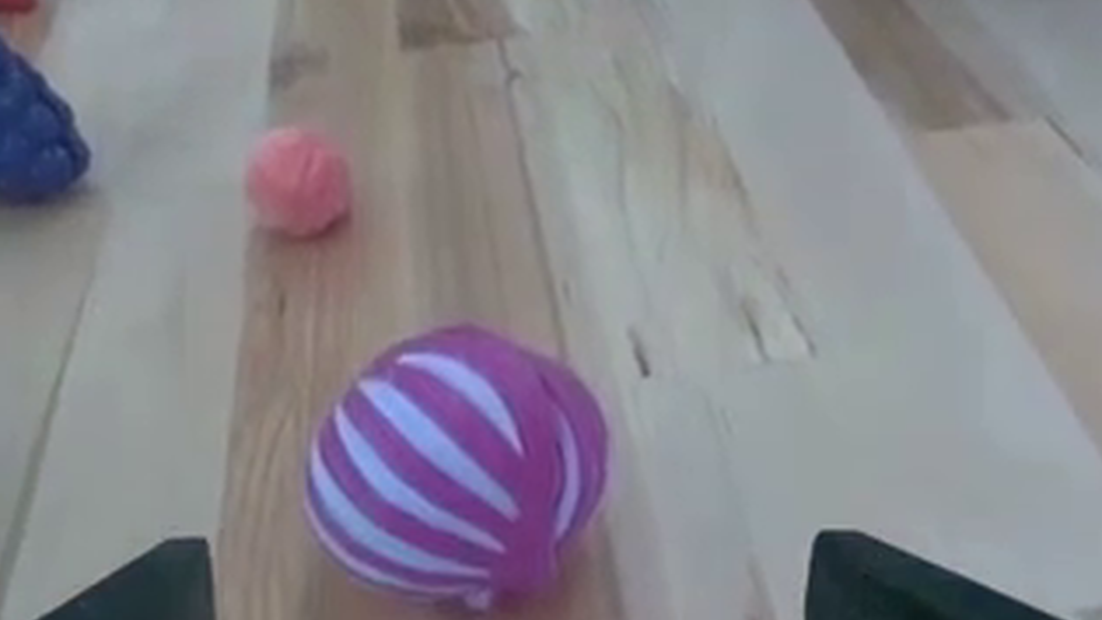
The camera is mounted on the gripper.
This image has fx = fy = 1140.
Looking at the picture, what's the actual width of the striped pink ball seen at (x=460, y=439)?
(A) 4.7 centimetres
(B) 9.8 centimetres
A

